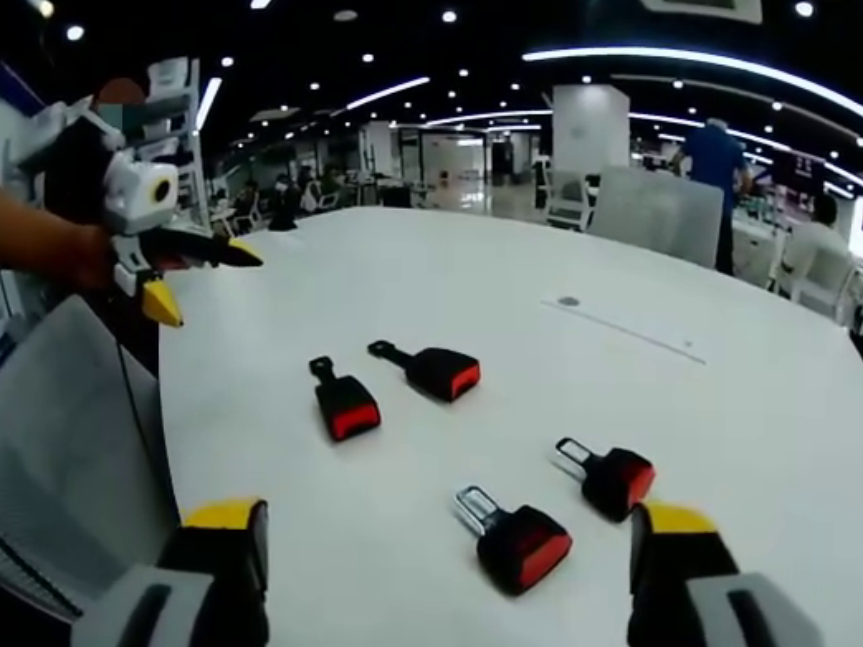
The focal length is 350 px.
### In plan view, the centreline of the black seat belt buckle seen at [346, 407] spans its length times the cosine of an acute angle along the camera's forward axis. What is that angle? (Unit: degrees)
33

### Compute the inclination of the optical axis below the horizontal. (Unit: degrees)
26

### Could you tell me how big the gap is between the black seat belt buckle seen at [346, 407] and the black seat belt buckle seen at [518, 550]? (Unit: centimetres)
10.5

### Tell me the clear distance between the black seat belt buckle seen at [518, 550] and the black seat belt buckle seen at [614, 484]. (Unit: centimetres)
4.5

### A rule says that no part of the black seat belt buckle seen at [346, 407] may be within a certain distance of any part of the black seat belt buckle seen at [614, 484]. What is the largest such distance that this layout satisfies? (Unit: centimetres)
15.4

